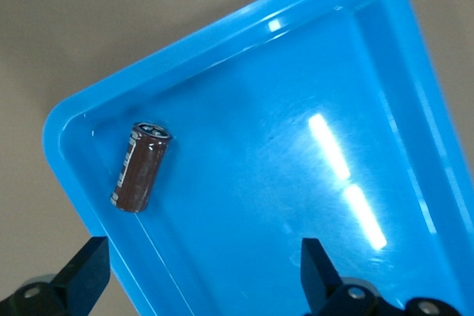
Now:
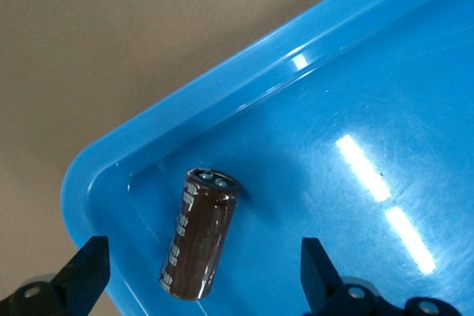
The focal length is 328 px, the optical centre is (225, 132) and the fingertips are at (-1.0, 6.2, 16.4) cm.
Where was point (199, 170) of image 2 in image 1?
[142, 124]
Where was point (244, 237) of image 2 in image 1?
[173, 172]
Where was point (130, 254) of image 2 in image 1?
[89, 179]
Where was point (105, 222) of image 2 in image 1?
[73, 154]
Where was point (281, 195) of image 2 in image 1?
[202, 146]
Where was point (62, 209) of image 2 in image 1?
[43, 143]
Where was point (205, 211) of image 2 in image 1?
[142, 151]
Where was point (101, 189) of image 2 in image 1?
[72, 131]
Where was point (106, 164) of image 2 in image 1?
[76, 113]
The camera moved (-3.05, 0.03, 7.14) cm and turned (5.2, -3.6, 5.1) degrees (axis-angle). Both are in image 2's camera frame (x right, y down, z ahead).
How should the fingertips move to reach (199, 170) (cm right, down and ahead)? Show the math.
Same point in image 1: (142, 124)
Lens distortion: small
Without the rotation = (142, 124) rotated by (-5.2, 3.6, -5.1) degrees = (164, 160)
Disparity in x = 164 - 199 = -35 px
Pixels from centre = 164 - 225 = -61 px
Depth = (focal length * move right - pixels from centre * move ahead) / disparity = (328 * (-3.05) - (-61) * 7.14) / (-35) = (-1000.4 - (-435.54)) / (-35) = -564.86 / (-35) = 16.1 cm
Right of the camera = (x - centre x) * depth / focal length = (199 - 225) * 16.1 / 328 = -1.3 cm
Down from the camera = (y - centre y) * depth / focal length = (170 - 132) * 16.1 / 328 = 1.9 cm
Offset = (right, down, depth) - fingertips = (-1.3, 1.9, 16.1) - (-1.0, 6.2, 16.4) = (-0.3, -4.3, -0.3) cm
Between the fingers? no
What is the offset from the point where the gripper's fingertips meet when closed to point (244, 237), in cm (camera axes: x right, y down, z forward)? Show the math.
Same point in image 1: (173, 172)
Lens distortion: small
Without the rotation = (173, 172) rotated by (-5.2, 3.6, -5.1) degrees = (198, 206)
Disparity in x = 198 - 244 = -46 px
Pixels from centre = 198 - 225 = -27 px
Depth = (focal length * move right - pixels from centre * move ahead) / disparity = (328 * (-3.05) - (-27) * 7.14) / (-46) = (-1000.4 - (-192.78)) / (-46) = -807.62 / (-46) = 17.6 cm
Right of the camera = (x - centre x) * depth / focal length = (244 - 225) * 17.6 / 328 = 1.0 cm
Down from the camera = (y - centre y) * depth / focal length = (237 - 132) * 17.6 / 328 = 5.6 cm
Offset = (right, down, depth) - fingertips = (1.0, 5.6, 17.6) - (-1.0, 6.2, 16.4) = (2.0, -0.6, 1.2) cm
Between the fingers? maybe
